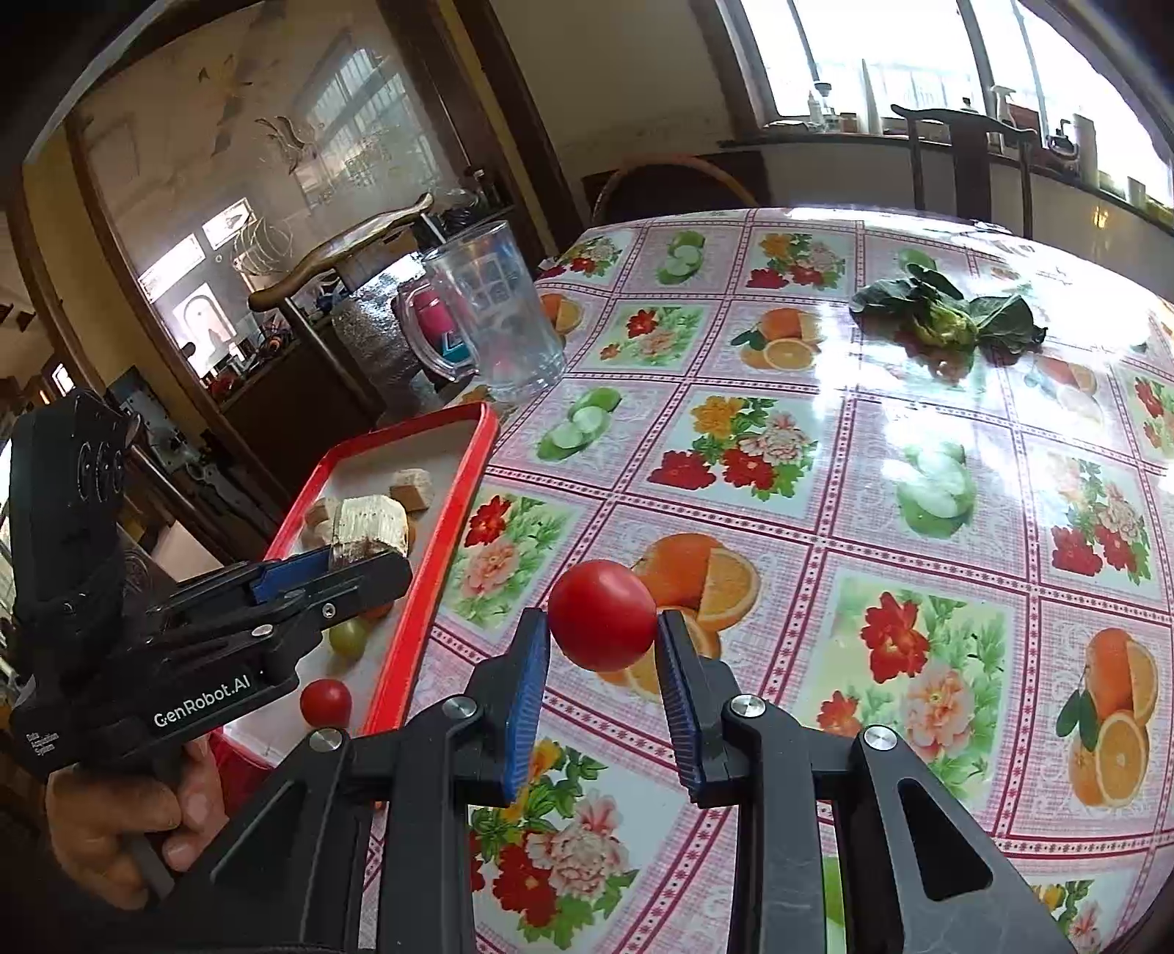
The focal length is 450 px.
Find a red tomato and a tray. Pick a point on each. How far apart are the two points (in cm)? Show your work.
Red tomato: pixel (601, 610), depth ≈ 11.0 cm
Tray: pixel (450, 442), depth ≈ 36.1 cm
Gap across the image ≈ 14.8 cm
Depth gap = 36.1 - 11.0 = 25.1 cm
Straight-line distance = √(gap across the image² + depth gap²) = √(14.8² + 25.1²) = 29.1 cm
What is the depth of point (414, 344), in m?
0.36
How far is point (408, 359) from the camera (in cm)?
74.4
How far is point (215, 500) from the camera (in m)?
0.89
